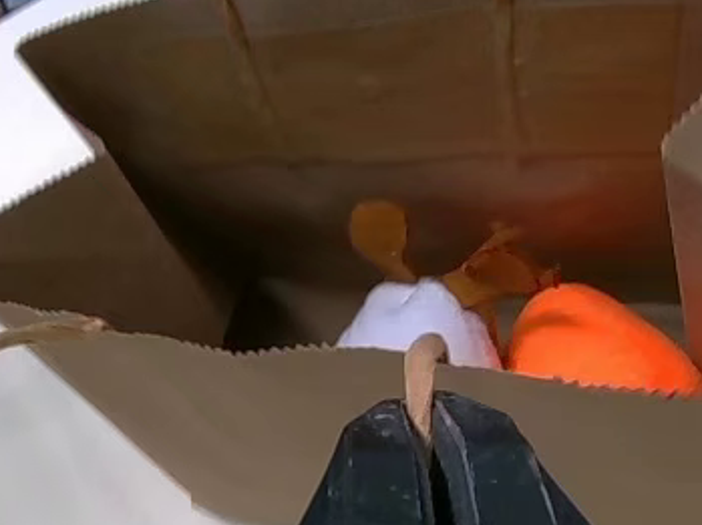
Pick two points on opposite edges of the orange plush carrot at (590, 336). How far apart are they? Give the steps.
Actual span ≈ 5.2 cm
Edges: (518, 323), (682, 353)
Span in the image = √((682 − 518)² + (353 − 323)²) = 167 px
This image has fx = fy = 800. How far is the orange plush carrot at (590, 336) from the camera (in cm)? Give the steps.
Depth = focal length × actual span ÷ span in the image = 800 × 5.2 ÷ 167 = 24.9 cm
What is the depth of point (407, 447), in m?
0.08
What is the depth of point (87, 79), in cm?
26.3
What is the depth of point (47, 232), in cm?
24.5
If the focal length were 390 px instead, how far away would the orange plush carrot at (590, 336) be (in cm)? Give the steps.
Depth = focal length × actual span ÷ span in the image = 390 × 5.2 ÷ 167 = 12.1 cm
